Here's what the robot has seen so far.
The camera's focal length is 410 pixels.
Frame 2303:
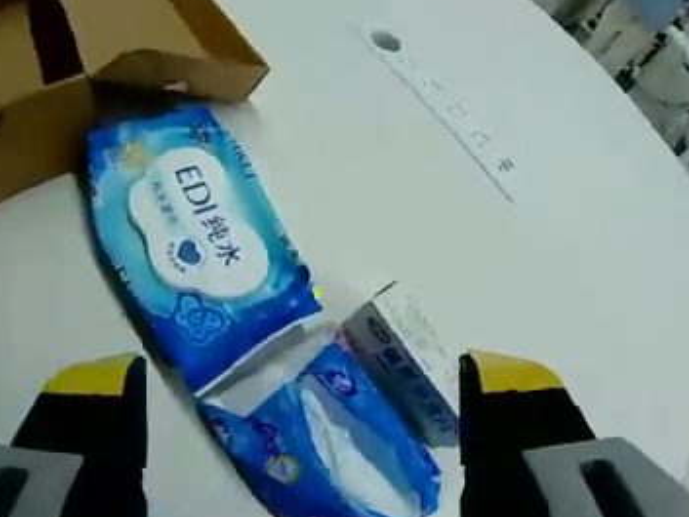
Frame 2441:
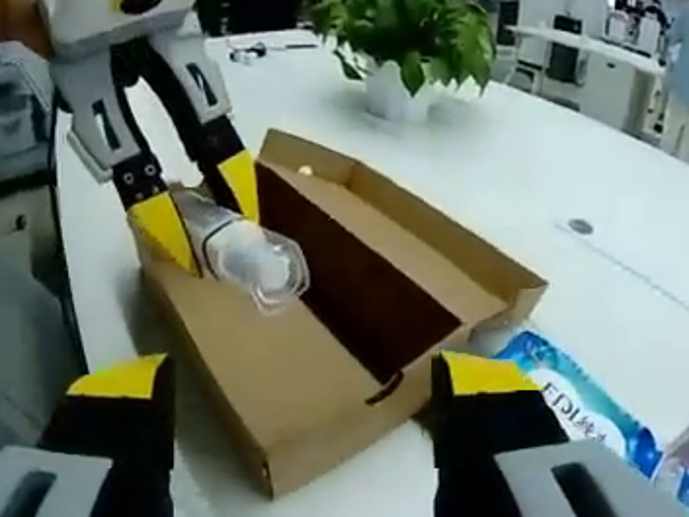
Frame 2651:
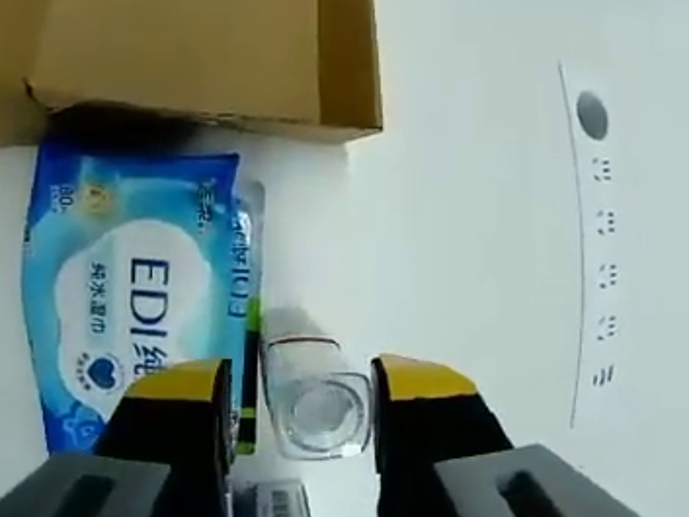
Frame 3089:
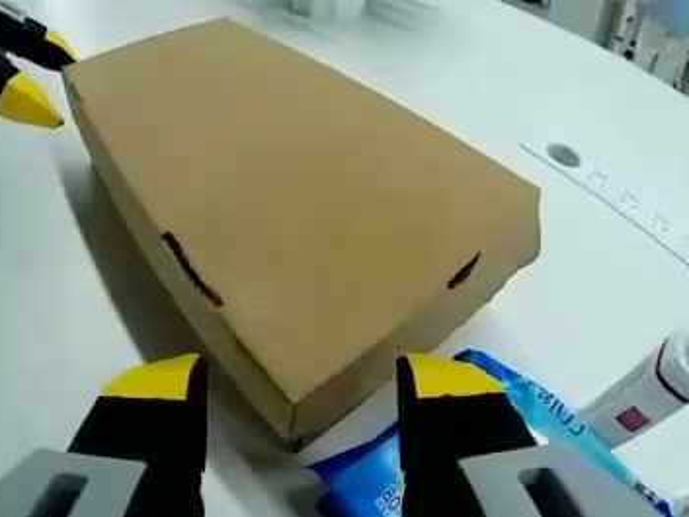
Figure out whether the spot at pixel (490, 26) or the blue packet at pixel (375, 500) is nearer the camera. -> The blue packet at pixel (375, 500) is closest.
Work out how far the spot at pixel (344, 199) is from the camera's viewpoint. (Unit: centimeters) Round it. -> Roughly 16 cm from the viewpoint.
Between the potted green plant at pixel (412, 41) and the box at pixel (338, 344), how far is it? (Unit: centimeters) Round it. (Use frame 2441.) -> Just about 56 cm.
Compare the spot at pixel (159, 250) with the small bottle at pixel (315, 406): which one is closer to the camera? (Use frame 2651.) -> That would be the small bottle at pixel (315, 406).
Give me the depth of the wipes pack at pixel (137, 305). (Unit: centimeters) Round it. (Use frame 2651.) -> 17 cm or so.
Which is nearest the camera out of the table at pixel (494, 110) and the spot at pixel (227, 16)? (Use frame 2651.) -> The nearer one is the spot at pixel (227, 16).
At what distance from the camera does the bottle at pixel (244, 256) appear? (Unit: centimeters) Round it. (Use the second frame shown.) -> About 17 cm.
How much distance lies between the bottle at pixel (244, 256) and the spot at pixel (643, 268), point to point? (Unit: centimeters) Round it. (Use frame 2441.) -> Around 53 cm.
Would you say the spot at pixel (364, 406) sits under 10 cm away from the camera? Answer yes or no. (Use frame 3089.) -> No.
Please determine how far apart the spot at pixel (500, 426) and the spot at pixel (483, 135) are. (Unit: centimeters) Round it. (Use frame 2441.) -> That's roughly 78 cm.
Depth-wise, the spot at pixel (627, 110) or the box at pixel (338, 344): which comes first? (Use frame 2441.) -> The box at pixel (338, 344) is nearer the lens.
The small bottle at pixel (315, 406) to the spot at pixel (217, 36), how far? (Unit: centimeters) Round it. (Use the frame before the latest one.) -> Roughly 17 cm in a straight line.
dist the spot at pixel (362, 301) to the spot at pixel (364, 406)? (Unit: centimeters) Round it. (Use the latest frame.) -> The distance is about 10 cm.
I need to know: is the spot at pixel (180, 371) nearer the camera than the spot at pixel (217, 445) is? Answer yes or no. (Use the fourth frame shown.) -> Yes.
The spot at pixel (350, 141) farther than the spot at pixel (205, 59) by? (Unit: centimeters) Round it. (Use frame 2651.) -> Depth difference is 7 cm.
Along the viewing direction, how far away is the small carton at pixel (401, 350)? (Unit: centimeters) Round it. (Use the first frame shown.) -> Estimated at 24 cm.
